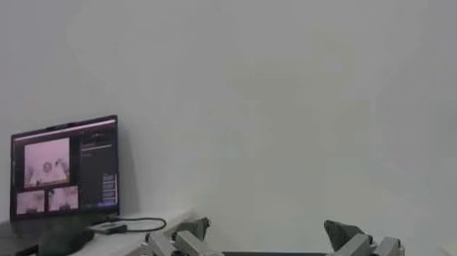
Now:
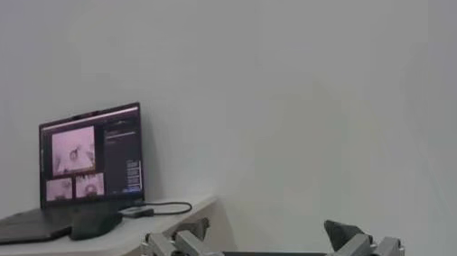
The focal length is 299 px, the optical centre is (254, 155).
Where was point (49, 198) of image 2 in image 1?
[19, 212]
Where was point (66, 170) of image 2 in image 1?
[38, 183]
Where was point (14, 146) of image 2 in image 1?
out of view
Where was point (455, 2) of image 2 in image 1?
[424, 29]
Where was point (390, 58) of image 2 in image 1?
[364, 79]
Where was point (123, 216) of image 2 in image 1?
[95, 233]
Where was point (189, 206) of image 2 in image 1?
[163, 223]
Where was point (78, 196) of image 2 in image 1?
[50, 209]
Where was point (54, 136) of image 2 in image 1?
[27, 147]
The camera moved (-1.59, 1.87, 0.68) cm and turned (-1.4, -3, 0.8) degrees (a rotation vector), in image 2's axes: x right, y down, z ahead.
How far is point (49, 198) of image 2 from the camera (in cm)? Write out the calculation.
In image 1: (19, 212)
Lens distortion: small
Corrected for the turn = (19, 212) rotated by (1.4, 3, -0.8) degrees = (45, 205)
Disparity in y = 205 - 198 = 7 px, too small to triangulate
Depth ~ 79.4 cm
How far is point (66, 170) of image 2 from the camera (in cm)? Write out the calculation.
In image 1: (38, 183)
Lens distortion: small
Corrected for the turn = (38, 183) rotated by (1.4, 3, -0.8) degrees = (62, 178)
Disparity in y = 178 - 170 = 8 px, too small to triangulate
Depth ~ 78.5 cm
